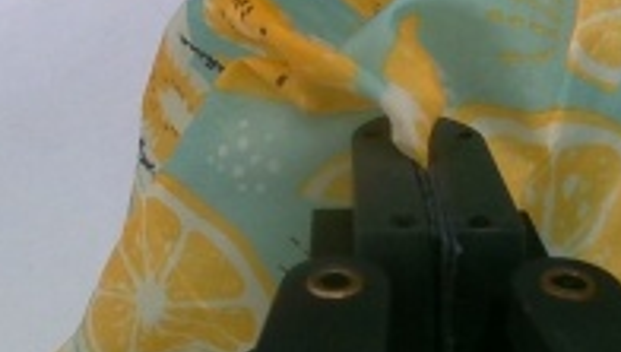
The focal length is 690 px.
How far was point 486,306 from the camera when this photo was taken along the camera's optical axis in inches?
3.13

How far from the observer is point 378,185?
3.59 inches

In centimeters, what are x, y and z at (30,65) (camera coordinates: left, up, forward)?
(14.9, 5.9, 37.0)

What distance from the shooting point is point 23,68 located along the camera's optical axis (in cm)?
36.9

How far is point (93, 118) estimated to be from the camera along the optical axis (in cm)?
36.4

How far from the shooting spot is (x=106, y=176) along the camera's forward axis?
0.353 metres

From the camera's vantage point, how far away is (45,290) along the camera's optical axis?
324 millimetres

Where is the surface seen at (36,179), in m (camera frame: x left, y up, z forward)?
(0.134, -0.001, 0.345)

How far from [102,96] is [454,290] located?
32.3 cm

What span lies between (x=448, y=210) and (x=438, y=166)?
1.2 cm

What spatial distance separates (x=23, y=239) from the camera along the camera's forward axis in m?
0.332

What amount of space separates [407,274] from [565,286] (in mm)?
18

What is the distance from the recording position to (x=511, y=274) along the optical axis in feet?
0.257

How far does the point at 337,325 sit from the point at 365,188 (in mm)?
28

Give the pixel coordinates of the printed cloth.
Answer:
(419, 122)
